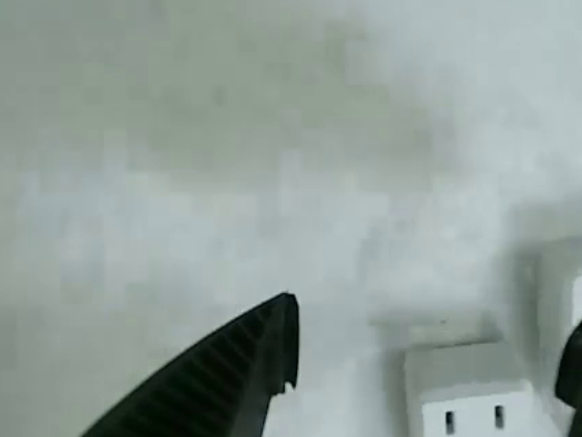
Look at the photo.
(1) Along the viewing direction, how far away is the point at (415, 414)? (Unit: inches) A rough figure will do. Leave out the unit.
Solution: 6
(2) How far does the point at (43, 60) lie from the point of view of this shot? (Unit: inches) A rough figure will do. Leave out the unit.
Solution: 6
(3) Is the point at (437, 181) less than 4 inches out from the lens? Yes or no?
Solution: no
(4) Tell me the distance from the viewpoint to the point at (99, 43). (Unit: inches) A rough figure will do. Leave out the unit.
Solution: 6
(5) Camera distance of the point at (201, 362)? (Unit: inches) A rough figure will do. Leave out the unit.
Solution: 4
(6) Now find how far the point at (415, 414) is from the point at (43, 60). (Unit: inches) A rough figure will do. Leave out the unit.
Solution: 5
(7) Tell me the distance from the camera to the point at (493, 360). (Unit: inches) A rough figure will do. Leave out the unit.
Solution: 6
